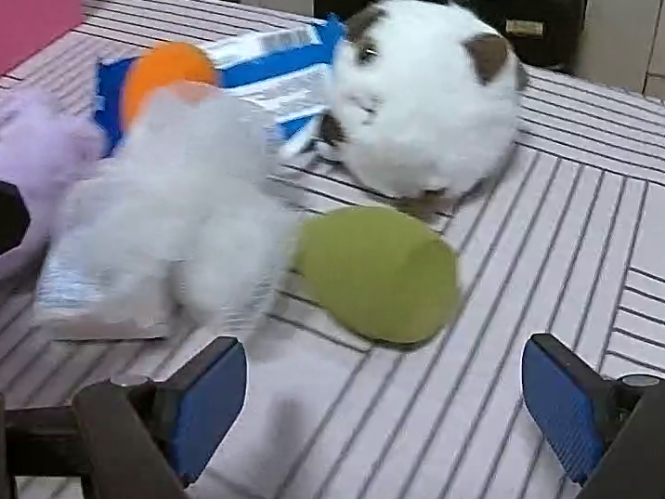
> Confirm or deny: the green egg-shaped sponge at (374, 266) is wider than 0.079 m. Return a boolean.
false
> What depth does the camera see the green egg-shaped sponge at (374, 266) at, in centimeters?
19.6 cm
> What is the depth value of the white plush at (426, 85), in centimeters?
22.7 cm
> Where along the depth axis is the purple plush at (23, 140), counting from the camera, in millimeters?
203 mm
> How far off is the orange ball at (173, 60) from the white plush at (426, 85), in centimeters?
10.3 cm
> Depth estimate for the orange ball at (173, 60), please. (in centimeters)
25.9 cm
